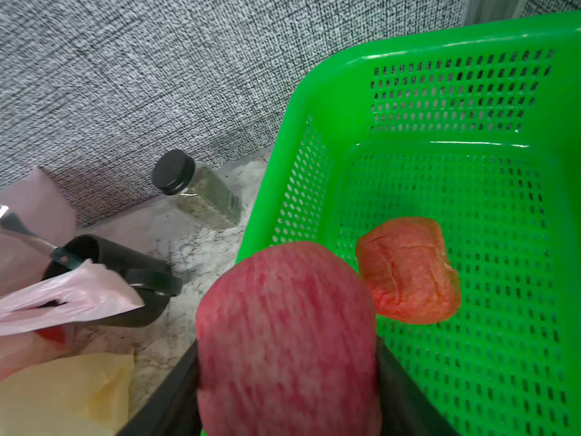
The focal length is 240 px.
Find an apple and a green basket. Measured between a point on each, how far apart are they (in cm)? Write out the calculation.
Apple: at (284, 302), depth ≈ 7.3 cm
Green basket: at (476, 94), depth ≈ 22.1 cm
Offset in the image plane ≈ 21.3 cm
Depth offset = 22.1 − 7.3 = 14.8 cm
Total distance = √(offset in the image plane² + depth offset²) = √(21.3² + 14.8²) = 25.9 cm
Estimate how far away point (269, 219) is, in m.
0.191
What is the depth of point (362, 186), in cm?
27.5
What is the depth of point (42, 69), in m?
0.263
